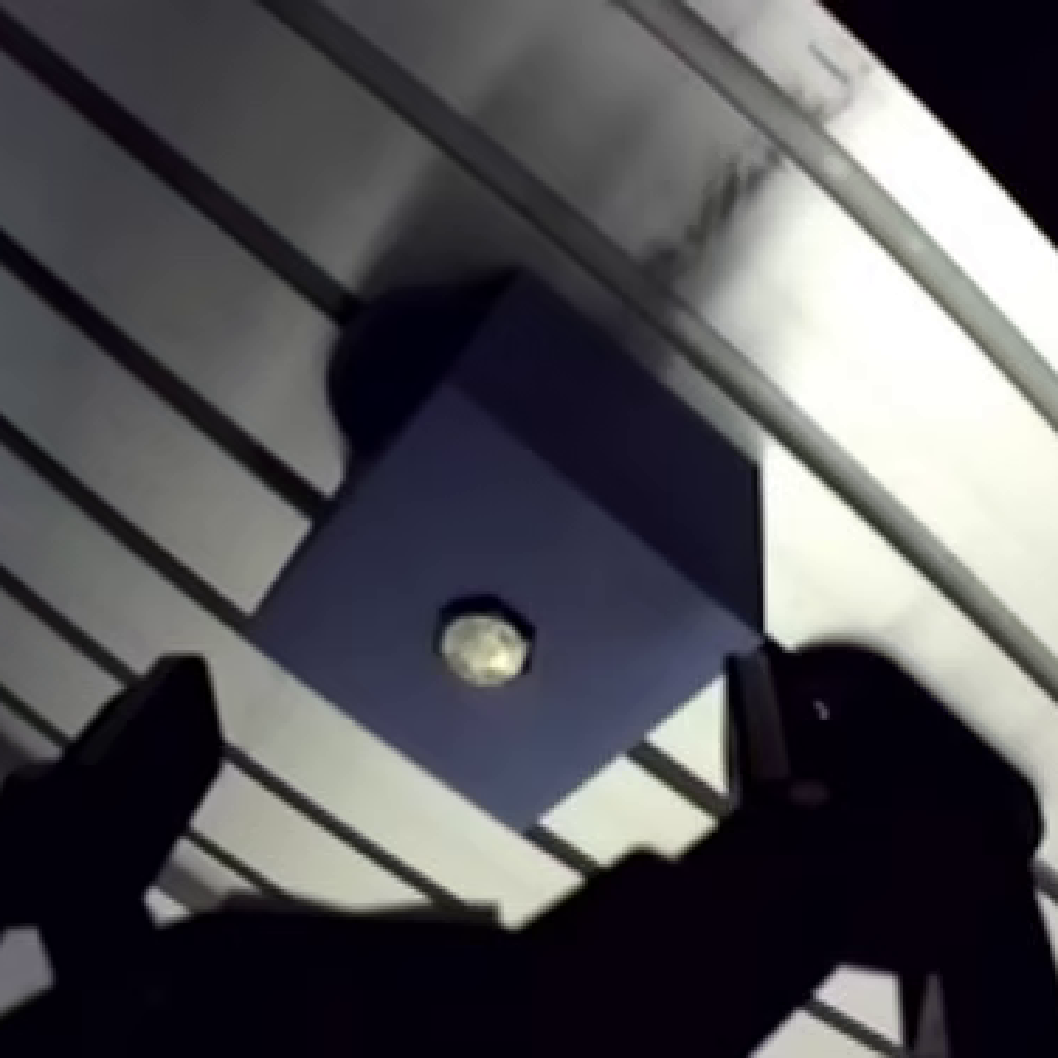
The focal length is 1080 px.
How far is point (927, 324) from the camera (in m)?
0.234
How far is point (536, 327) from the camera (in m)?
0.215
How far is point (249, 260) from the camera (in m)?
0.238
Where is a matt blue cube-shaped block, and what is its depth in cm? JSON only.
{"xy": [552, 493], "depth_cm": 18.5}
